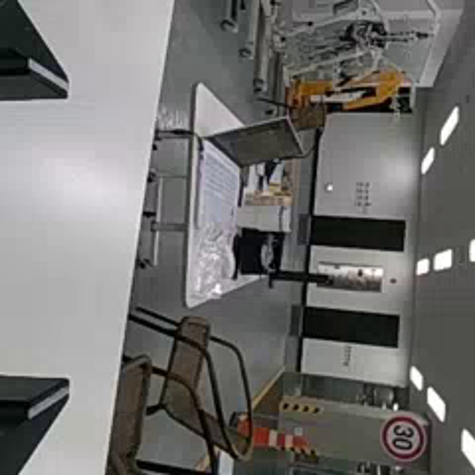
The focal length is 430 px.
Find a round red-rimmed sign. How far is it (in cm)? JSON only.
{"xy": [402, 432], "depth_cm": 442.3}
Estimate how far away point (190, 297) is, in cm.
115.0
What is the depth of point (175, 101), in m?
2.744
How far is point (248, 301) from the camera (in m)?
5.487
